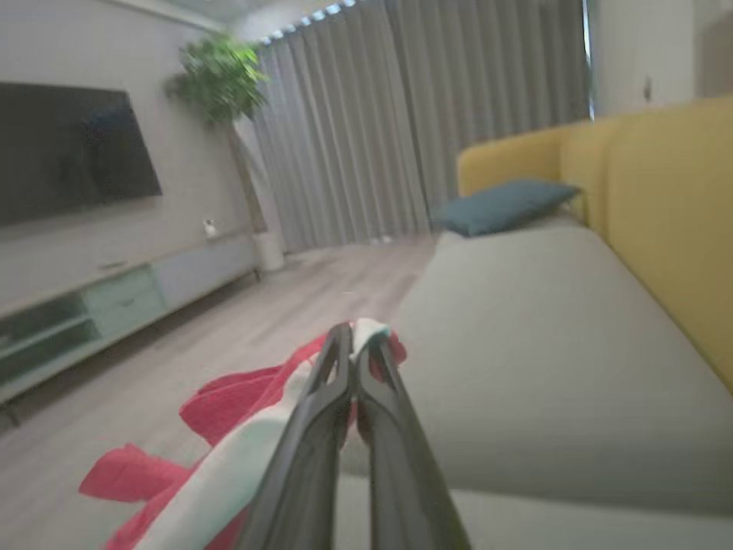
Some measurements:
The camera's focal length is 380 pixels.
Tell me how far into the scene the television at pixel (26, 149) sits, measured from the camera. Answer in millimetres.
Maybe 1951 millimetres.
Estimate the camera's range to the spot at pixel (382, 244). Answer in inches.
About 143.4 inches.
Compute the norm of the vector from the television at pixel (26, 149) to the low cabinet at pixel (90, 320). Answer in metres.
Somewhere around 0.994 metres.
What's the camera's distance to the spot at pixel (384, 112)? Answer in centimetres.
I'd estimate 354.8 centimetres.
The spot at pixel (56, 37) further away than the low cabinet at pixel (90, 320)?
yes
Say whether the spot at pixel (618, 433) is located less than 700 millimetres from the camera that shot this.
yes
